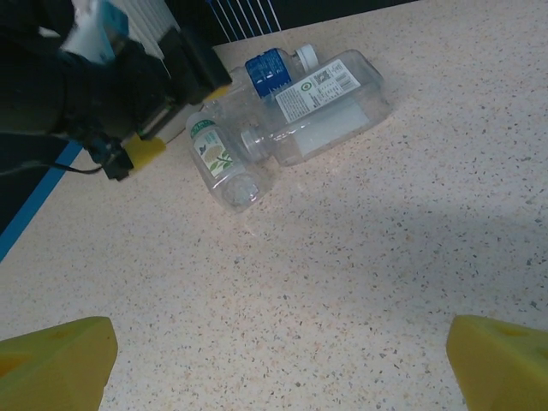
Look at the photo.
Who's closer to the camera, point [468, 327] or point [88, 273]? Tell me briefly. Point [468, 327].
Estimate the distance from the camera to point [330, 306]. Answer in mm. Tell me briefly. Roughly 289 mm.
I want to know how far point [279, 121] is from the camera. Answer in mm. Tell me briefly. Roughly 367 mm from the viewpoint.
How far away from the viewer does point [129, 90] sit in mm? Tell me briefly. 259 mm.
How far away does point [254, 386] sit from the point where this was shot in mm? Answer in a sentence. Its depth is about 278 mm.
Compute the depth of point [191, 202] in camera coordinates. Answer in mm. Tell me briefly. Somewhere near 434 mm.
Distance from point [129, 90] to point [468, 327] in mm? Tell me briefly. Straight line: 268 mm.
